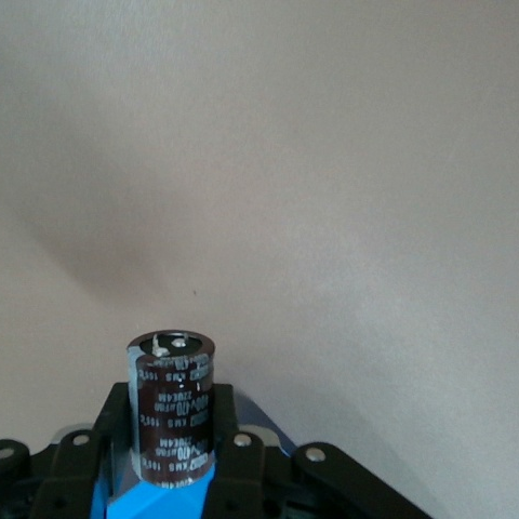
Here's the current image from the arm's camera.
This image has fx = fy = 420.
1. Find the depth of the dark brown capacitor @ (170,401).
13.3 cm
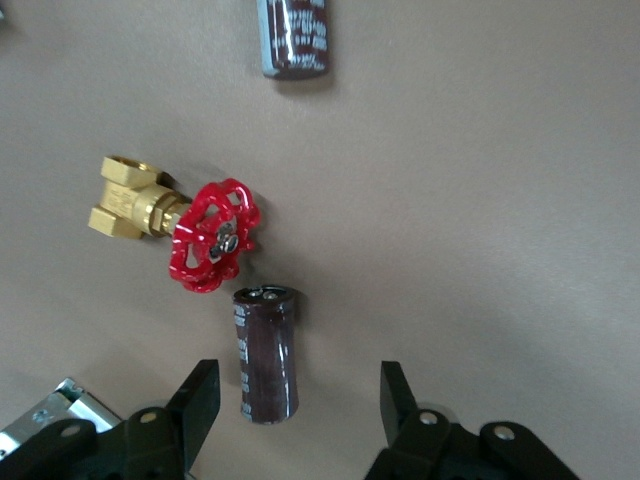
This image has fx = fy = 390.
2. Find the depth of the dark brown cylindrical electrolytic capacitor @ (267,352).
17.8 cm
